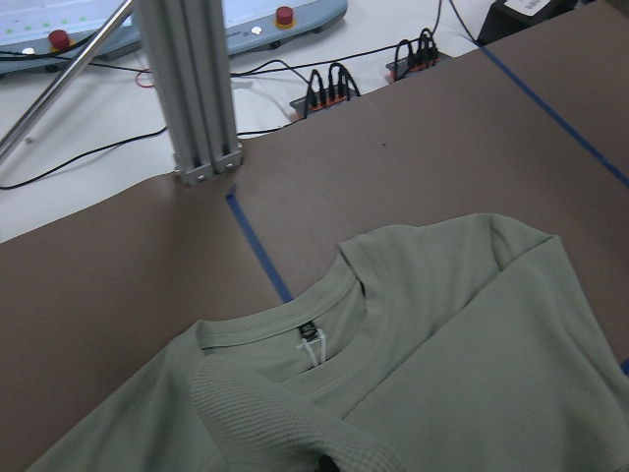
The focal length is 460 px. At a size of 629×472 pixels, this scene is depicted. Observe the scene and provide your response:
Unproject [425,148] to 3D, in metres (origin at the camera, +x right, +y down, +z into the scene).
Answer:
(0.127, -0.103, 0.527)

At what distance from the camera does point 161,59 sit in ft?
1.155

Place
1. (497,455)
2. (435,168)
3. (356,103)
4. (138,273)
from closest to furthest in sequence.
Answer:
(497,455) → (138,273) → (435,168) → (356,103)

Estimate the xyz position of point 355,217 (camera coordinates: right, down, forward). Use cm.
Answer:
(4.2, -2.2, 47.6)

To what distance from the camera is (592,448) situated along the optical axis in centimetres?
36.5

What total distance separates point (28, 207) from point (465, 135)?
1.818 ft

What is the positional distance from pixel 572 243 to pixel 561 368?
0.462 feet

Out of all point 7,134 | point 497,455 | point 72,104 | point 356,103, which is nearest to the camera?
point 497,455

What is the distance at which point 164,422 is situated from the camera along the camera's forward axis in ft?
1.204

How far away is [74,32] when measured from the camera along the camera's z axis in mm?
707

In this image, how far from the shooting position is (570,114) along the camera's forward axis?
564mm

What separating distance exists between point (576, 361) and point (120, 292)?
41.2 cm

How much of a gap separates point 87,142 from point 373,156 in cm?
41.1

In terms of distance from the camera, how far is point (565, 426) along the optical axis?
373mm

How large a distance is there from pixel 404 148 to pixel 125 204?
31.0cm

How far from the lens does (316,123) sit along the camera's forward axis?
540mm

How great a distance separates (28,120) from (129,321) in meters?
0.374

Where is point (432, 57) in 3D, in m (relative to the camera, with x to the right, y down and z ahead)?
(0.182, -0.280, 0.706)

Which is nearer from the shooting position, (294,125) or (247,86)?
(294,125)

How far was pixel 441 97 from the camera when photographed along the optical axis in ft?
1.867

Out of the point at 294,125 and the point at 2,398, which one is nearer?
the point at 2,398

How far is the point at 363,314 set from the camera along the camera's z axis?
0.424m

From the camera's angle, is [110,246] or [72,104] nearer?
[110,246]
